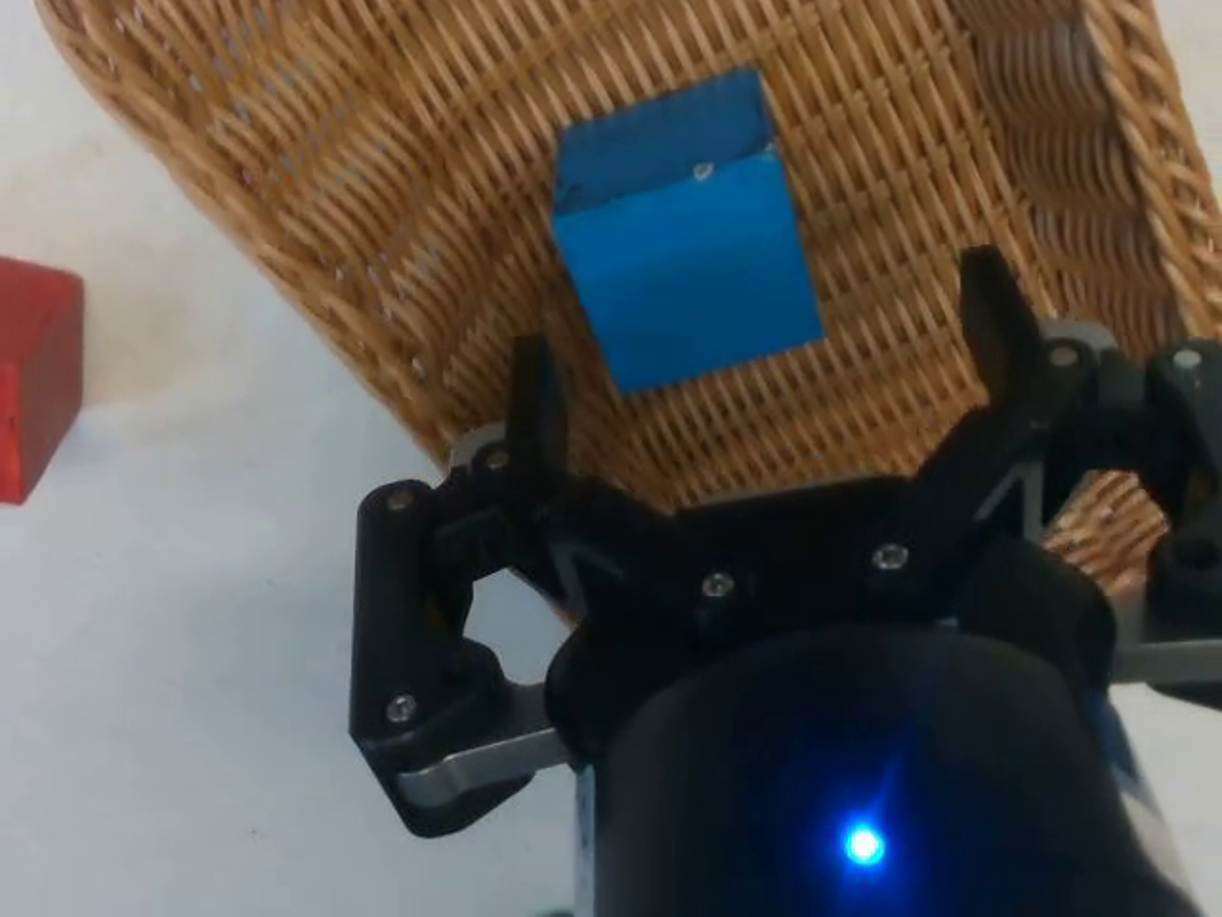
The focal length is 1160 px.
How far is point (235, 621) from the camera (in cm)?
42.0
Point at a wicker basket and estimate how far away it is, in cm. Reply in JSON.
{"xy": [344, 172], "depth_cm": 27.3}
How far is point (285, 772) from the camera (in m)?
0.47
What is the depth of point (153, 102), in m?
0.23
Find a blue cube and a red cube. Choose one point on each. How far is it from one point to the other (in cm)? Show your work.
Blue cube: at (682, 237), depth ≈ 24.8 cm
Red cube: at (33, 373), depth ≈ 30.5 cm
Difference in the image plane ≈ 16.7 cm
Depth difference = 30.5 - 24.8 = 5.7 cm
Distance = √(difference in the image plane² + depth difference²) = √(16.7² + 5.7²) = 17.6 cm
